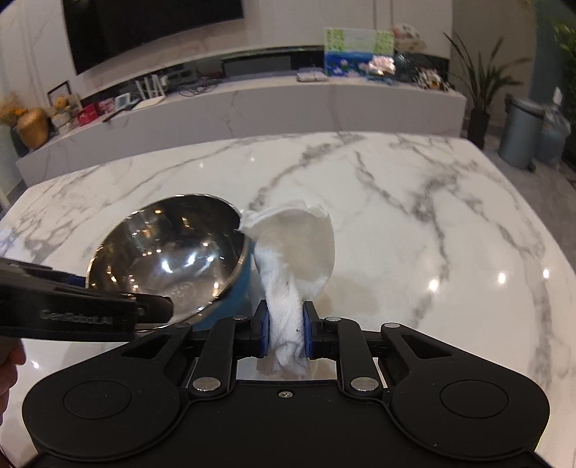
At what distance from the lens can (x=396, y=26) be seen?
1.023 metres

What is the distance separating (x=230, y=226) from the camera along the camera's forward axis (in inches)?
7.76

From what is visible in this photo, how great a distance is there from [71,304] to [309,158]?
0.363 m

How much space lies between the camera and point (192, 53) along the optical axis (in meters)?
1.205

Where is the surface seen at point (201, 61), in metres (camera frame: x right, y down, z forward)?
(-0.502, -1.060, 1.260)

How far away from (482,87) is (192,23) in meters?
1.635

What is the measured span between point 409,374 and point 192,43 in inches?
66.89

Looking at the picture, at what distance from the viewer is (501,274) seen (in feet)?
0.690

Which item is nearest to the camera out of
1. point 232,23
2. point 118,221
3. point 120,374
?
point 120,374

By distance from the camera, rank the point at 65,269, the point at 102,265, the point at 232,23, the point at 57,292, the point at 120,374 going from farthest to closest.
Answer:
the point at 232,23, the point at 65,269, the point at 102,265, the point at 57,292, the point at 120,374

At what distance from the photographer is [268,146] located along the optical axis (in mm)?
425

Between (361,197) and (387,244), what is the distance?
8.0 cm

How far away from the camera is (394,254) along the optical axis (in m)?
0.245

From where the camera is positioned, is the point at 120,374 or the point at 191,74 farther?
the point at 191,74

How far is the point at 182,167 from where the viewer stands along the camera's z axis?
0.406m

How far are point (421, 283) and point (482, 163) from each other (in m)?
0.318

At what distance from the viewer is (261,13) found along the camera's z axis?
1044 mm

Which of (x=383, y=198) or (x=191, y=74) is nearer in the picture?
(x=383, y=198)

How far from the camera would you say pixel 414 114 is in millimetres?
1188

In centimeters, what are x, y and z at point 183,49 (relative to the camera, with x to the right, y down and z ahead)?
(-59.8, -112.0, 117.6)

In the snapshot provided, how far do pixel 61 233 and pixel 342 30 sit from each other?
4.911 feet

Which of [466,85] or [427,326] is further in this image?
[466,85]

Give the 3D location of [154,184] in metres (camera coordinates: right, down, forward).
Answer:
(-0.207, -0.092, 0.378)
